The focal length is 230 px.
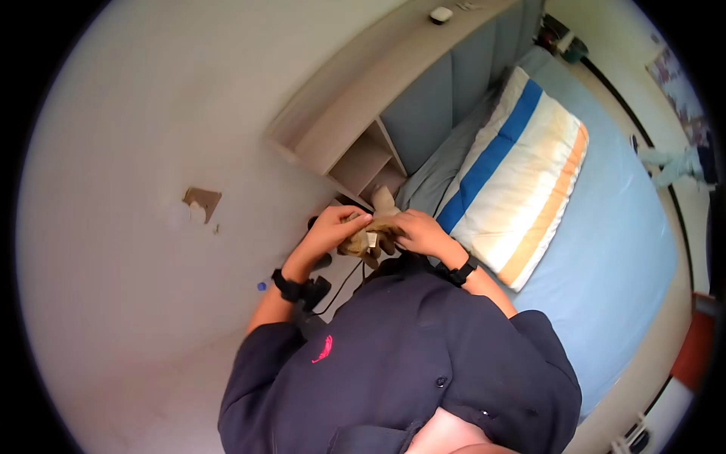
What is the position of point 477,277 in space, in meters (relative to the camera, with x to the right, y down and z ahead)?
(0.203, 0.064, 0.406)

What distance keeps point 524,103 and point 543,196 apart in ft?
1.24

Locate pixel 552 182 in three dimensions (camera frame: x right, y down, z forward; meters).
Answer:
(0.689, -0.230, 0.658)

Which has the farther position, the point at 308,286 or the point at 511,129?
the point at 511,129

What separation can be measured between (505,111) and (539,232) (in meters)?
0.48

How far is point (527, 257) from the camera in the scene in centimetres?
71.1

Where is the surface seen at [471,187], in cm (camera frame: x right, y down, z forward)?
(35.4, -19.6, 75.1)

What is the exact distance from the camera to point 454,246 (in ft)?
1.41

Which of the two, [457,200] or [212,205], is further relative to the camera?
[457,200]

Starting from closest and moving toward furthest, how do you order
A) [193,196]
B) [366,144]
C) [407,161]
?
[193,196] < [366,144] < [407,161]

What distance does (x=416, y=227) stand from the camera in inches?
17.69

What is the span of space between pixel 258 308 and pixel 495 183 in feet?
2.62

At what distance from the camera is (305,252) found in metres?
0.35

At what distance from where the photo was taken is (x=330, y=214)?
0.38 metres

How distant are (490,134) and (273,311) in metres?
0.88

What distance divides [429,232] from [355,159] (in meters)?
0.38

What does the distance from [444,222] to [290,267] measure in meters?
0.59

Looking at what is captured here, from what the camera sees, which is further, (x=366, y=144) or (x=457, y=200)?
(x=457, y=200)

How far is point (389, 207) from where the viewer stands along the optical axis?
0.81 meters

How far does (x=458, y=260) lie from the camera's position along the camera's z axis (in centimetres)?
42.3

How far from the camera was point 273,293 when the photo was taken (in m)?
0.36

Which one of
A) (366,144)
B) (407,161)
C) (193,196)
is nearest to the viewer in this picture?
(193,196)

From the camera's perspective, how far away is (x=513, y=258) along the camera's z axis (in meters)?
0.71
